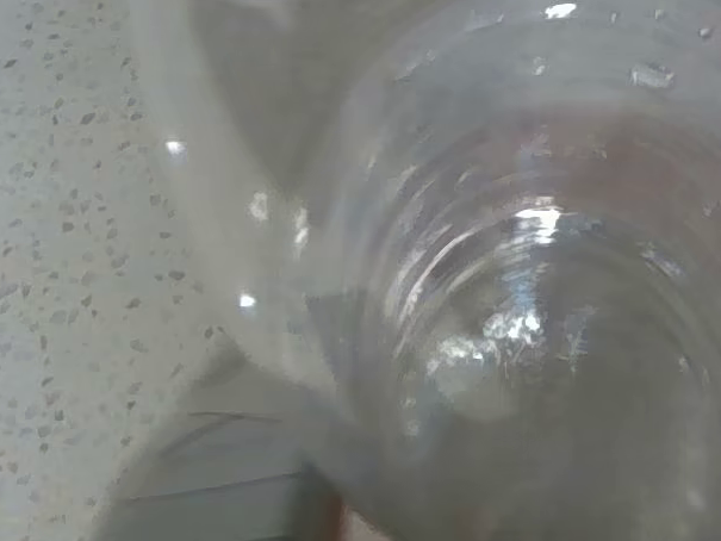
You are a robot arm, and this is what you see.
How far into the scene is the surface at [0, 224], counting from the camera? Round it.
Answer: about 7 inches
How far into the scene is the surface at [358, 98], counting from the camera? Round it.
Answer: about 7 inches
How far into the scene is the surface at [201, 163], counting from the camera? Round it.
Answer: about 7 inches
